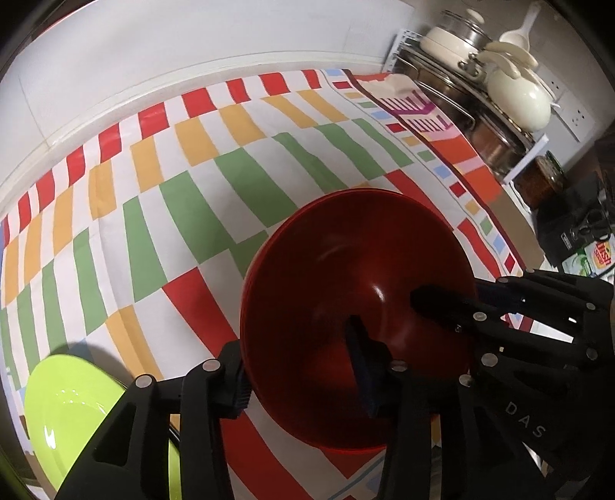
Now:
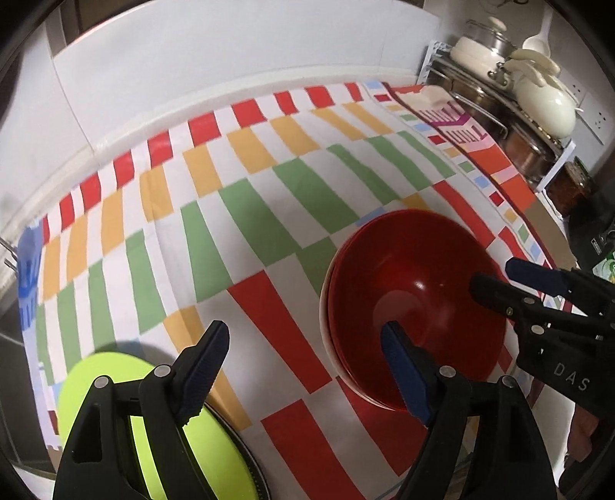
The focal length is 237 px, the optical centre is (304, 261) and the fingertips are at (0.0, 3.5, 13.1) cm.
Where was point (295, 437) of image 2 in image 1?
[235, 442]
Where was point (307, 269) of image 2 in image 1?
[240, 266]
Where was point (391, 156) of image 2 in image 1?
[342, 144]
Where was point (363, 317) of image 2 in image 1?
[300, 319]
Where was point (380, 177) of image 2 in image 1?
[326, 166]
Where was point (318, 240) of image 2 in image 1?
[253, 235]
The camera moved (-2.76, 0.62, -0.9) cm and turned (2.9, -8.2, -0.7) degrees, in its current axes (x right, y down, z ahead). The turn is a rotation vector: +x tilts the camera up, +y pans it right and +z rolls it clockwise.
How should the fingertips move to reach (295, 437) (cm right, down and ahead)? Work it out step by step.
Same point in image 1: (235, 442)
Lens distortion: too large to triangulate
Depth by eye: about 14.3 cm
Right of the camera: about -0.7 cm
Down from the camera: about 13.2 cm
Offset = (right, down, depth) - fingertips = (-0.7, 13.2, 14.3) - (0.0, 3.5, 13.1) = (-0.7, 9.7, 1.2) cm
Between the fingers? no
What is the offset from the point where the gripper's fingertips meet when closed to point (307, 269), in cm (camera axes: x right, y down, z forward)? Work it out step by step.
Same point in image 1: (240, 266)
Lens distortion: small
Without the rotation = (240, 266) rotated by (-2.9, 8.2, 0.7) degrees = (275, 277)
Shift in x = 275 - 307 = -32 px
Pixels from centre = 275 - 304 = -29 px
Depth = (focal length * move right - pixels from centre * move ahead) / shift = (237 * (-2.76) - (-29) * (-0.9)) / (-32) = (-654.12 - 26.1) / (-32) = -680.22 / (-32) = 21.3 cm
Right of the camera = (x - centre x) * depth / focal length = (307 - 304) * 21.3 / 237 = 0.3 cm
Down from the camera = (y - centre y) * depth / focal length = (269 - 261) * 21.3 / 237 = 0.7 cm
Offset = (right, down, depth) - fingertips = (0.3, 0.7, 21.3) - (0.0, 3.5, 13.1) = (0.3, -2.8, 8.2) cm
Between the fingers? no
